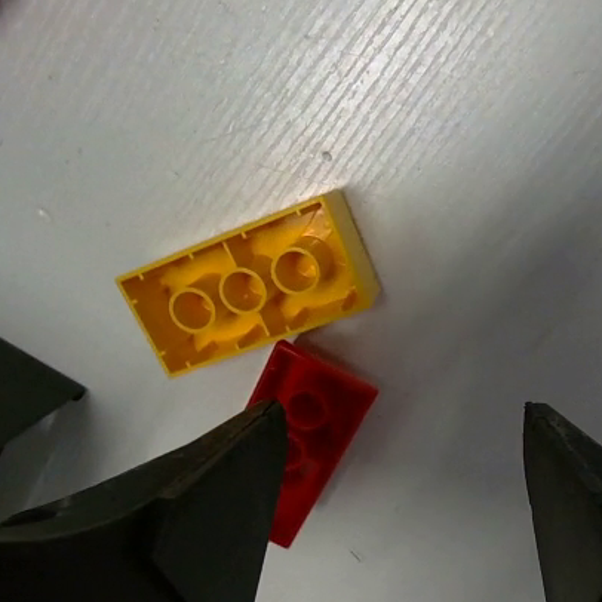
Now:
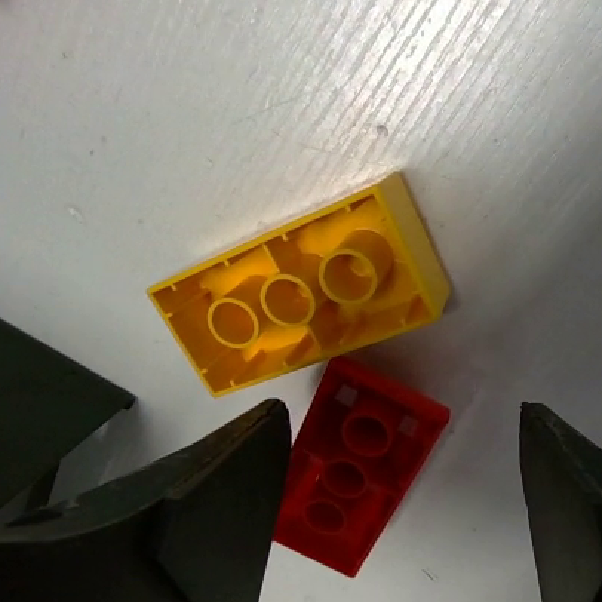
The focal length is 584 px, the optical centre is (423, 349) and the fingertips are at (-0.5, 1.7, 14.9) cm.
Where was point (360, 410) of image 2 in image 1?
[301, 388]
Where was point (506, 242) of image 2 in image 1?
[425, 251]
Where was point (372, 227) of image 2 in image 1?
[316, 233]
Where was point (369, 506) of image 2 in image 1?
[304, 478]
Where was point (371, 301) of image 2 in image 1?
[314, 293]
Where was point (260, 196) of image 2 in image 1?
[219, 206]
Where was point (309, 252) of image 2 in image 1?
[260, 254]
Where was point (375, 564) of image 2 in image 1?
[303, 540]
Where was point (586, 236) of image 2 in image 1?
[490, 249]
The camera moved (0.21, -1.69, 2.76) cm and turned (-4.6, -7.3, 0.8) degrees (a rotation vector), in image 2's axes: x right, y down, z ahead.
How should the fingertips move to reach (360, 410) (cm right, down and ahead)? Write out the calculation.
Same point in image 1: (301, 388)
Lens distortion: small
Corrected for the turn = (301, 388) rotated by (4.6, 7.3, -0.8) degrees = (377, 342)
Disparity in y = 342 - 410 = -68 px
Pixels from centre = 342 - 349 = -7 px
Depth = (focal length * move down - pixels from centre * move ahead) / disparity = (584 * (-1.69) - (-7) * 2.76) / (-68) = (-986.96 - (-19.32)) / (-68) = -967.64 / (-68) = 14.2 cm
Right of the camera = (x - centre x) * depth / focal length = (360 - 423) * 14.2 / 584 = -1.5 cm
Down from the camera = (y - centre y) * depth / focal length = (410 - 349) * 14.2 / 584 = 1.5 cm
From the fingertips = (right, down, depth) - fingertips = (-1.5, 1.5, 14.2) - (-0.5, 1.7, 14.9) = (-1.0, -0.2, -0.7) cm
Between the fingers? yes
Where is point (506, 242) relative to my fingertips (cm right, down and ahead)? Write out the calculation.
Same point in image 1: (425, 251)
Lens distortion: small
Corrected for the turn = (425, 251) rotated by (4.6, 7.3, -0.8) degrees = (499, 200)
Disparity in y = 200 - 242 = -42 px
Pixels from centre = 200 - 349 = -149 px
Depth = (focal length * move down - pixels from centre * move ahead) / disparity = (584 * (-1.69) - (-149) * 2.76) / (-42) = (-986.96 - (-411.24)) / (-42) = -575.72 / (-42) = 13.7 cm
Right of the camera = (x - centre x) * depth / focal length = (506 - 423) * 13.7 / 584 = 1.9 cm
Down from the camera = (y - centre y) * depth / focal length = (242 - 349) * 13.7 / 584 = -2.5 cm
From the fingertips = (right, down, depth) - fingertips = (1.9, -2.5, 13.7) - (-0.5, 1.7, 14.9) = (2.4, -4.2, -1.2) cm
Between the fingers? no
